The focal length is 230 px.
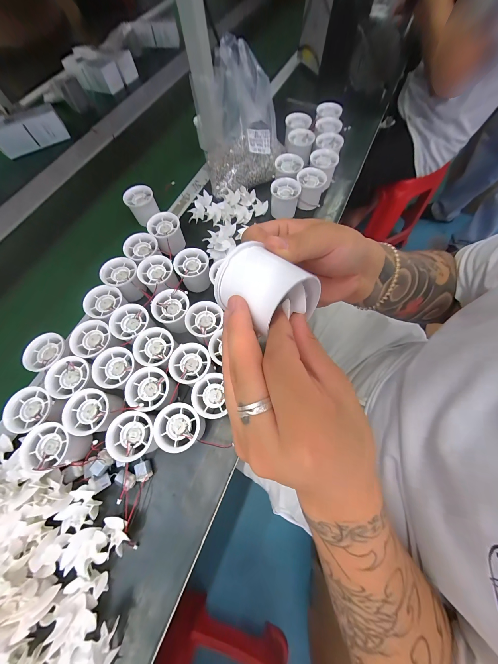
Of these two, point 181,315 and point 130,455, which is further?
point 181,315

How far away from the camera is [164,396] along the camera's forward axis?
30.4 centimetres

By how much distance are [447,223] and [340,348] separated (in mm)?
1530

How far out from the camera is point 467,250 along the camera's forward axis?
0.295m

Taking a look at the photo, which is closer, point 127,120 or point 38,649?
point 38,649

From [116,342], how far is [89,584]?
272 millimetres

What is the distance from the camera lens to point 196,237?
1.461 feet

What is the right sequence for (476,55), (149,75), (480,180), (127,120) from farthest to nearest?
(480,180)
(127,120)
(149,75)
(476,55)

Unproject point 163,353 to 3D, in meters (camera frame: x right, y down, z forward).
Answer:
(-0.123, 0.030, 0.327)

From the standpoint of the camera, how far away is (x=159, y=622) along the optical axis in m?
0.258

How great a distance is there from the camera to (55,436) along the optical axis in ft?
0.945

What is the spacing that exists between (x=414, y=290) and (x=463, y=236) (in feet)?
4.613

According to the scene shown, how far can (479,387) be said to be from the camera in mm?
200

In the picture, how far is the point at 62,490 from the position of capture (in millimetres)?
287

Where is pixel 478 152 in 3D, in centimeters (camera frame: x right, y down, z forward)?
(108.3, -84.4, 107.9)

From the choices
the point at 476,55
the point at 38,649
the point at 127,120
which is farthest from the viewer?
the point at 127,120

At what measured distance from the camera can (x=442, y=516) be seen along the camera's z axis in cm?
19.3

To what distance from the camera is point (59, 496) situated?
0.895 feet

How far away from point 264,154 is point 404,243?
3.966ft

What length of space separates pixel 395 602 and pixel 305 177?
56.9cm

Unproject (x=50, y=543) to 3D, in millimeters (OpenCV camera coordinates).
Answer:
(-232, 248, 268)

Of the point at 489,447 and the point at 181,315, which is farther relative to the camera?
the point at 181,315

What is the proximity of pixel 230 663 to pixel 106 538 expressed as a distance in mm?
791
